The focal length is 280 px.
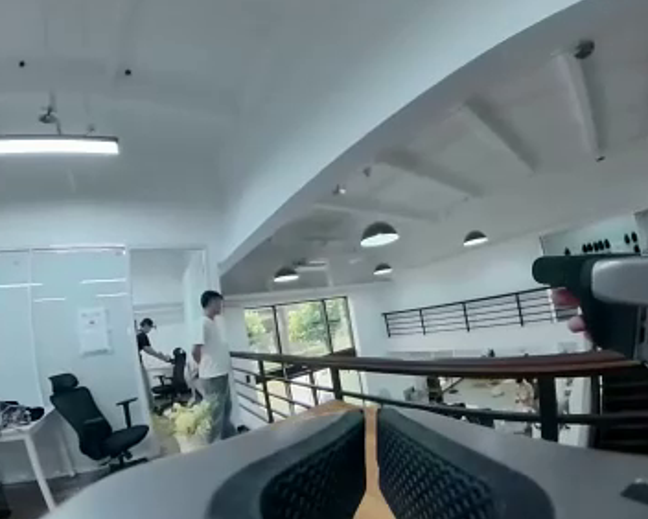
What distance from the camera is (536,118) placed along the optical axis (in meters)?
3.49

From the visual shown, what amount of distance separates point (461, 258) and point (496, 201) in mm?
1859

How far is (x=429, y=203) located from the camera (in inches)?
256.92

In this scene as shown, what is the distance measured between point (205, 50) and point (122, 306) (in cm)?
275.7

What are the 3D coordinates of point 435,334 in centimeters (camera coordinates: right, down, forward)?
(331.1, 223.2, 766.5)

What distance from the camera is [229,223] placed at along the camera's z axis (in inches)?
133.32

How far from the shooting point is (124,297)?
2.87m

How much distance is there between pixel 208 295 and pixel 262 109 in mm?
2014

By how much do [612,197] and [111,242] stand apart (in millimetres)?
9014

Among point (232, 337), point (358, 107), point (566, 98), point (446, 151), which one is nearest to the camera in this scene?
point (358, 107)

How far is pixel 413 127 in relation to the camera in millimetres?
1382

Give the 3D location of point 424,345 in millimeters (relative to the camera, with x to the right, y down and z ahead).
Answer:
(3062, 2642, 7910)

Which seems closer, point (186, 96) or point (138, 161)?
point (186, 96)

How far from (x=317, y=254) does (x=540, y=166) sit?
5822mm

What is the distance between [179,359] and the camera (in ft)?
15.32

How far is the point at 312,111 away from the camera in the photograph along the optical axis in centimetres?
189.1

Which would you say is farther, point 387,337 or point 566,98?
point 387,337

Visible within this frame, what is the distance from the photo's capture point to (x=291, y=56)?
2.20m

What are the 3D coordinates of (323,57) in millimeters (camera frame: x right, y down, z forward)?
(-42, -1468, 1806)

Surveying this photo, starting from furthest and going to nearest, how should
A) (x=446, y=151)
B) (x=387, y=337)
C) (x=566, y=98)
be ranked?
(x=387, y=337) > (x=446, y=151) > (x=566, y=98)

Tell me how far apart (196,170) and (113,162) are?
1.09 m

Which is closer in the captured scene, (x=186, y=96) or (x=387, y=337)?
(x=186, y=96)

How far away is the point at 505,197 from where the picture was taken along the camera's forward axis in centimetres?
600.1
